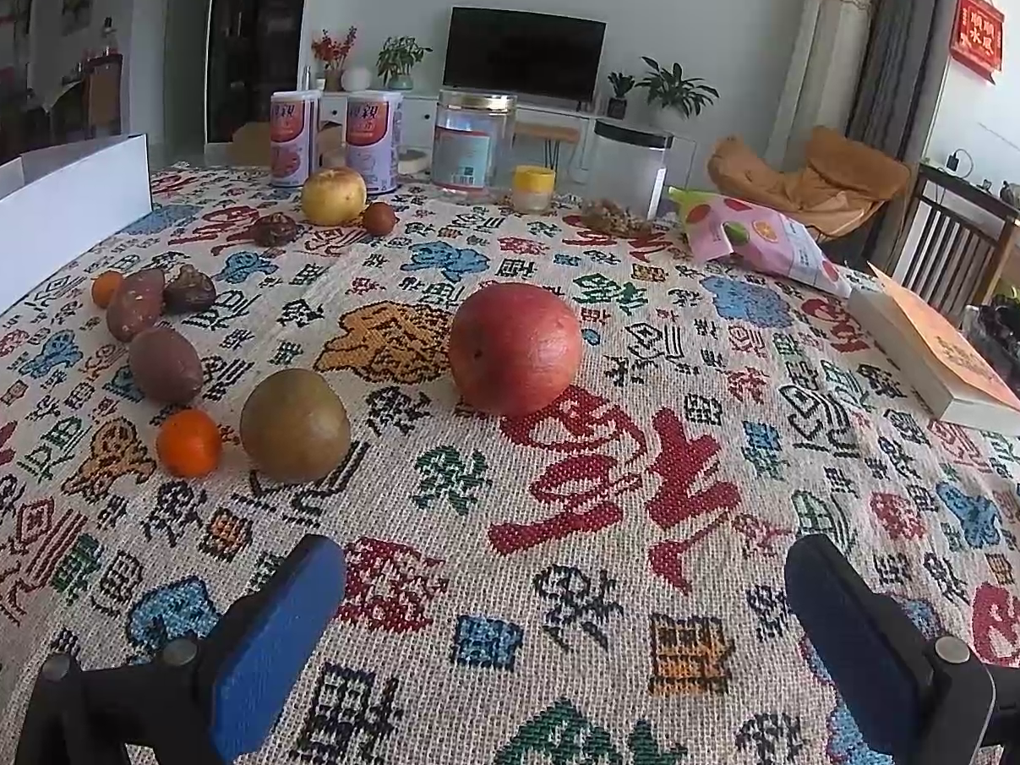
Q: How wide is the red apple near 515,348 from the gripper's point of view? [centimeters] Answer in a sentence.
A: It measures about 6.6 cm.
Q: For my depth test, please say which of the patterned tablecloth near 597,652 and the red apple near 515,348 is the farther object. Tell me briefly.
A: Looks like the red apple.
